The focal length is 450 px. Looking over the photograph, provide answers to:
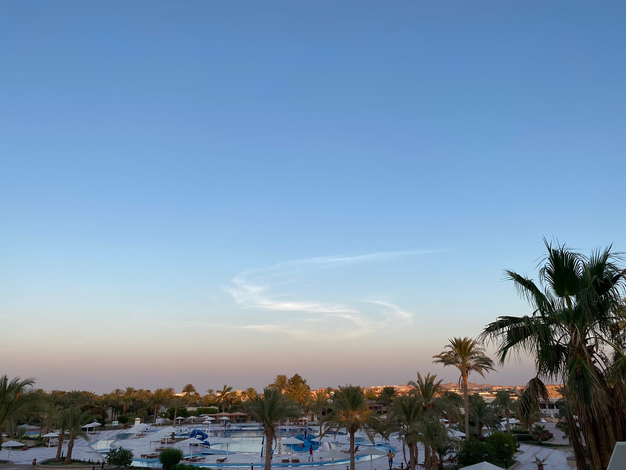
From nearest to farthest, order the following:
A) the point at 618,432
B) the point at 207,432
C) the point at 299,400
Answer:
the point at 618,432, the point at 207,432, the point at 299,400

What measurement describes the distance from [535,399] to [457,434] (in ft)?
117

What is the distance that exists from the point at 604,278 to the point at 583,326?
1088 mm

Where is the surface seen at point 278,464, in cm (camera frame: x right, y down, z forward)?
(-278, 1861, 3691)

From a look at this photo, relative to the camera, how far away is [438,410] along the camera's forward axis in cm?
2873

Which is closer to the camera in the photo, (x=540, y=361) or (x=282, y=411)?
(x=540, y=361)

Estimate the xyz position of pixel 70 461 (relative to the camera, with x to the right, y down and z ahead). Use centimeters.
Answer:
(-1695, 1580, 3181)

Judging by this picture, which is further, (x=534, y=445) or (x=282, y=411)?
(x=534, y=445)

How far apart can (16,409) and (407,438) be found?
20863 mm

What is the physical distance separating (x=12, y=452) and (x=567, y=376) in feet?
159

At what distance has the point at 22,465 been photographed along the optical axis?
30656mm

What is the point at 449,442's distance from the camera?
1088 inches

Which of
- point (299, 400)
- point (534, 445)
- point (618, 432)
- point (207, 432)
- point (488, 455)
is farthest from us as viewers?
point (299, 400)

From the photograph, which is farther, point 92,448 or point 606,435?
point 92,448

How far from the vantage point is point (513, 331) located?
33.7 ft

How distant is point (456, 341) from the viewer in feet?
126

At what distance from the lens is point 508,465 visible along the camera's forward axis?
29953mm

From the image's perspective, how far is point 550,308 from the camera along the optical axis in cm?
1006

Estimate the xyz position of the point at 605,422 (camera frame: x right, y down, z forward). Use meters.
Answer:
(5.81, 3.72, 9.04)

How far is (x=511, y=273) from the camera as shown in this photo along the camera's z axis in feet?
35.1

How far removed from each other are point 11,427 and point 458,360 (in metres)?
31.7

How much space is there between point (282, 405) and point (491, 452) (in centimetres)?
1254

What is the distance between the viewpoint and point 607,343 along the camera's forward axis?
31.6 feet
